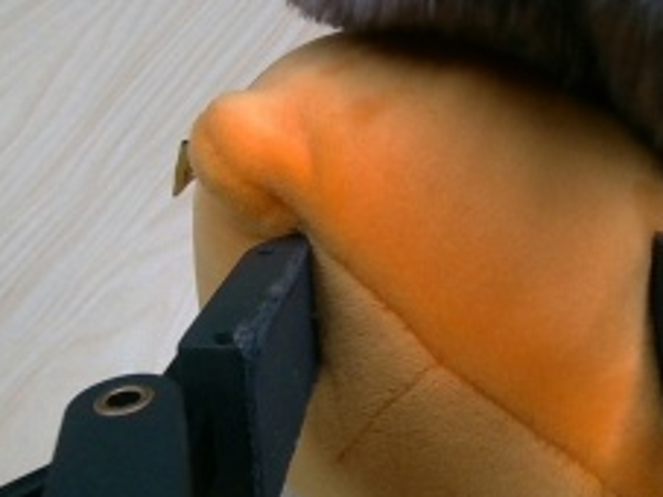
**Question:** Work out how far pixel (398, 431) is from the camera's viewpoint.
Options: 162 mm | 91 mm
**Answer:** 91 mm

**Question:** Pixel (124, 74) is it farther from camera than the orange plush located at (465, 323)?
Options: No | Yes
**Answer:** Yes

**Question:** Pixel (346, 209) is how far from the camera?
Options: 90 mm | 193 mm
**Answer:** 90 mm

